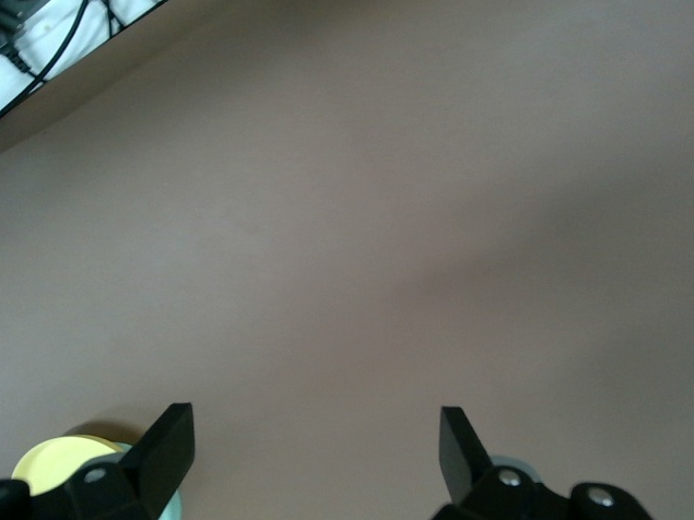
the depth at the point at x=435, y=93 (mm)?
487mm

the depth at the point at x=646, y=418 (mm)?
521mm

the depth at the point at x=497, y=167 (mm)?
494mm

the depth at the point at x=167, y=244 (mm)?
534mm

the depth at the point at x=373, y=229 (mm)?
513mm

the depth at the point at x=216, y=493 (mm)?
578mm

